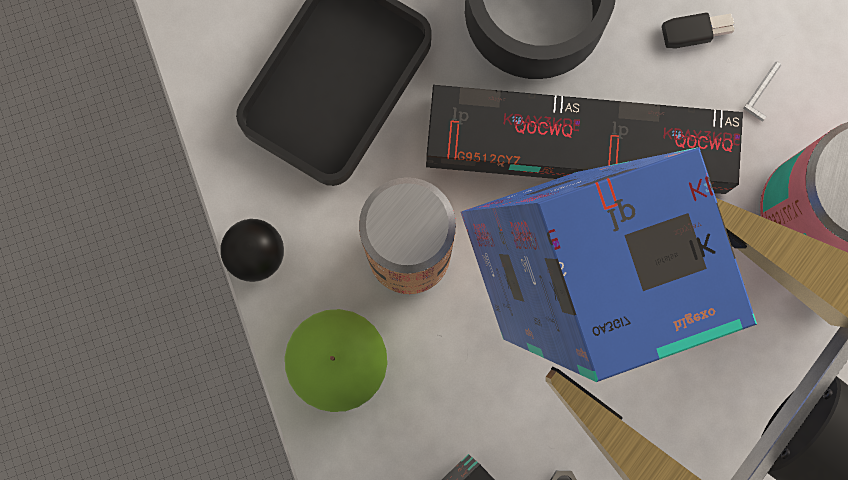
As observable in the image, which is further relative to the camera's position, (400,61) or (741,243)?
(400,61)

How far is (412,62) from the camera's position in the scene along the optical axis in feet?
2.747

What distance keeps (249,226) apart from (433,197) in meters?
0.150

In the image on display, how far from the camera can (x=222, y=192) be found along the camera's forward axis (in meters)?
0.846

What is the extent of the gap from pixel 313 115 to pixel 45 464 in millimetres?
1002

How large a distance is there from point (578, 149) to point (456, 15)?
0.422 feet

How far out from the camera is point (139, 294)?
1711 millimetres

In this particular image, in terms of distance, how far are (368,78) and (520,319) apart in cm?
28.2

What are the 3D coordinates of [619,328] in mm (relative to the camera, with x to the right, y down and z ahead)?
(75, 34, 500)

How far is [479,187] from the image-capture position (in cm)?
84.7

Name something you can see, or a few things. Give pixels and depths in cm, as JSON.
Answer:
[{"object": "box", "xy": [572, 134], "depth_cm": 81.4}, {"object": "can", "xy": [407, 234], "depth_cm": 70.8}]

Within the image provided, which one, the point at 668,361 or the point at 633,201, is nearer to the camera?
the point at 633,201

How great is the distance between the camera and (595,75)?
85.7cm

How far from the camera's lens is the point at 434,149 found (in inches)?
32.00

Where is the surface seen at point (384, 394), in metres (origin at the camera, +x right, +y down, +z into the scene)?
(-0.025, 0.098, 0.830)

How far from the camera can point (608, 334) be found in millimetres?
500

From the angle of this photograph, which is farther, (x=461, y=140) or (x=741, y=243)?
(x=461, y=140)

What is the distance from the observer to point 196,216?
5.660 ft
